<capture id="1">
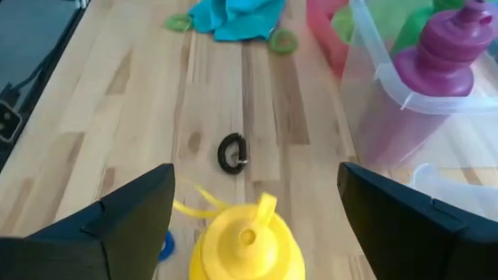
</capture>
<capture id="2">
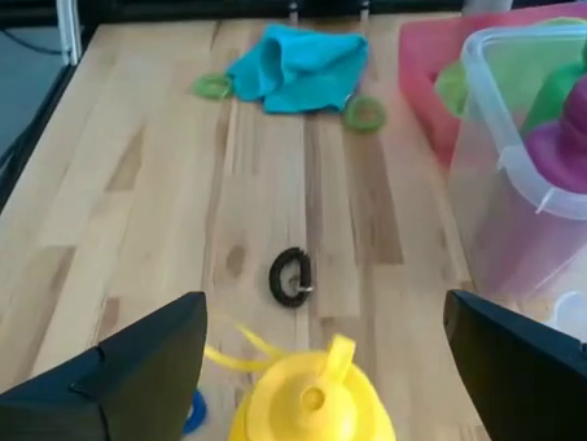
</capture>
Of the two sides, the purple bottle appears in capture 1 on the right.
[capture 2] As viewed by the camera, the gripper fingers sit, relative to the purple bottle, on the left.
